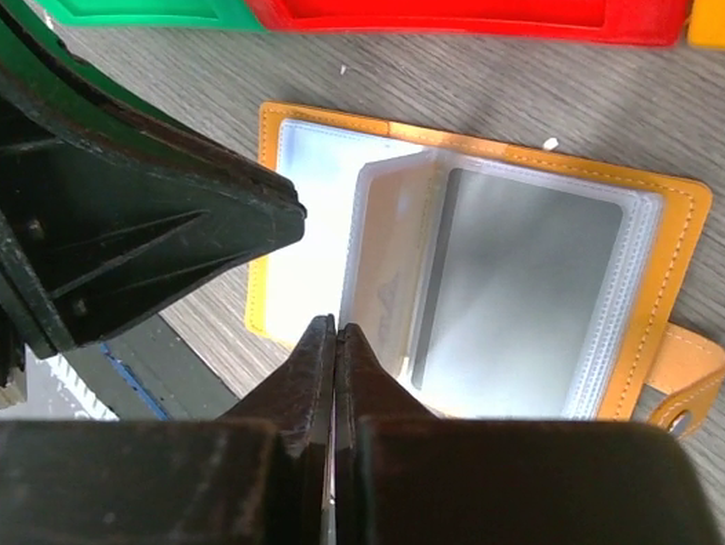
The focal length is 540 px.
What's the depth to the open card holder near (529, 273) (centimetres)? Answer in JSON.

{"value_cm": 18}

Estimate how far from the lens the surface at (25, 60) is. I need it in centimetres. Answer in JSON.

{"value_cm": 11}

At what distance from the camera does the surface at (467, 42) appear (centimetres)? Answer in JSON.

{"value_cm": 17}

